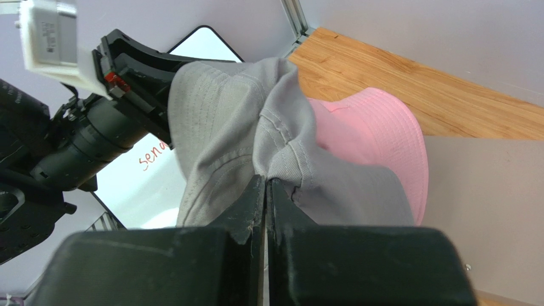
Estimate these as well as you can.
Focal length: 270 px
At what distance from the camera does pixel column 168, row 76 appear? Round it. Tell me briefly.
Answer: Around 23 cm.
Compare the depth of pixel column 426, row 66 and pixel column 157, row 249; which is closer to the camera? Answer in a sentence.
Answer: Pixel column 157, row 249 is the nearer one.
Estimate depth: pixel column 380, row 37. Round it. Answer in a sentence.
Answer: Pixel column 380, row 37 sits about 58 cm away.
